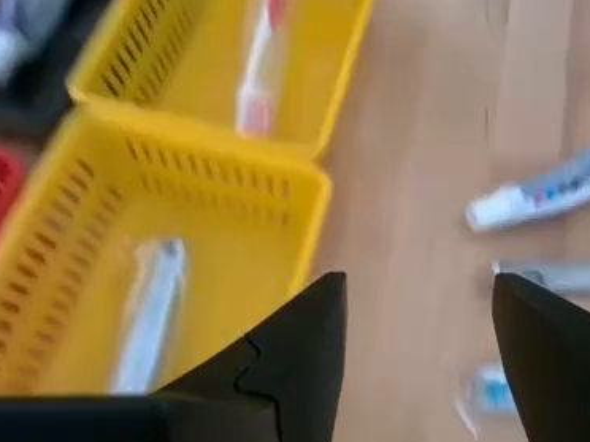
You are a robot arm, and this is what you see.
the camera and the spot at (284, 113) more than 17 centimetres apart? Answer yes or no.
Yes.
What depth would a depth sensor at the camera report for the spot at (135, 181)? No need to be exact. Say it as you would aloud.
Twenty-six centimetres.
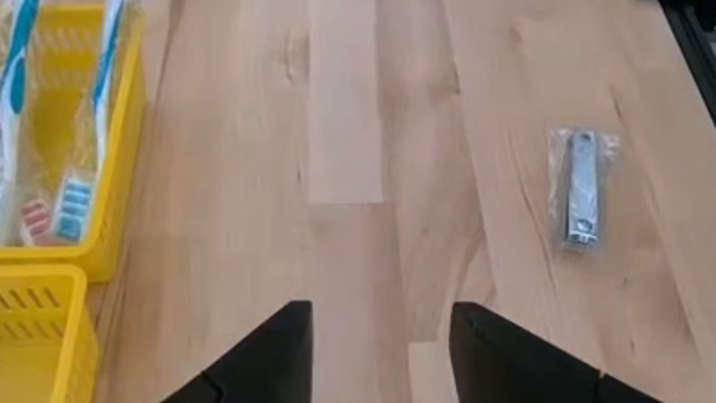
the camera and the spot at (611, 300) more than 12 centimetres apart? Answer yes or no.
Yes.
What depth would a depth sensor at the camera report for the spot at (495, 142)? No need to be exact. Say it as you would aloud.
Thirty-five centimetres.
